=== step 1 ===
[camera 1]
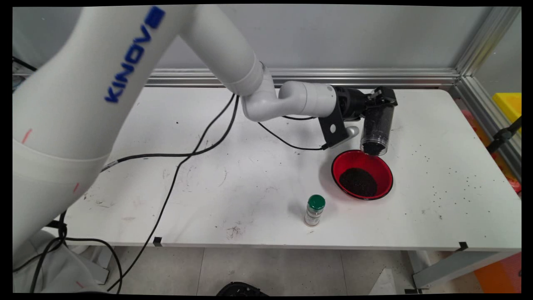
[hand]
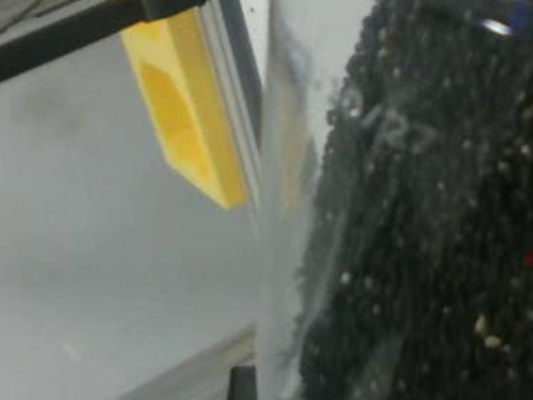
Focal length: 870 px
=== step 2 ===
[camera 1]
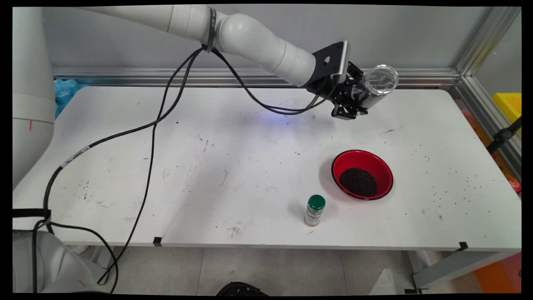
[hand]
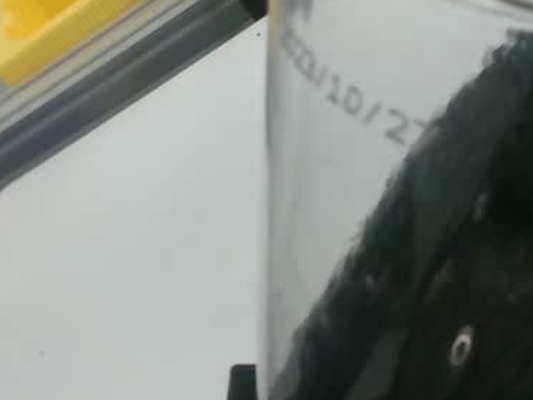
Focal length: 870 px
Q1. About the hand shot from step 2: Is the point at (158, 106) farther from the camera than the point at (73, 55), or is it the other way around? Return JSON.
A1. {"result": "point at (73, 55)"}

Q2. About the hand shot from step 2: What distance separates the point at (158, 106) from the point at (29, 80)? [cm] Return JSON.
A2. {"result_cm": 17.6}

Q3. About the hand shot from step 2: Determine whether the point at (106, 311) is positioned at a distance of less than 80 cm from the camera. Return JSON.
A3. {"result": true}

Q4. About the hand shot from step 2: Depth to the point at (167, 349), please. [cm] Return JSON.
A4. {"result_cm": 45.6}

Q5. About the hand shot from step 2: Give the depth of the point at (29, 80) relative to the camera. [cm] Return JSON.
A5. {"result_cm": 66.2}

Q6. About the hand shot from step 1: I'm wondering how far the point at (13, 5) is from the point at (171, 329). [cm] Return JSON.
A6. {"result_cm": 86.0}

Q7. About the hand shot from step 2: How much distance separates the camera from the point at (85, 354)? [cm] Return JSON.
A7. {"result_cm": 47.5}

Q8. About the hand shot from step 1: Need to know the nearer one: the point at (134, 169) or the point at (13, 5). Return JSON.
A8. {"result": "point at (134, 169)"}

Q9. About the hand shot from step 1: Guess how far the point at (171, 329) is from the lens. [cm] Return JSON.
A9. {"result_cm": 79.4}

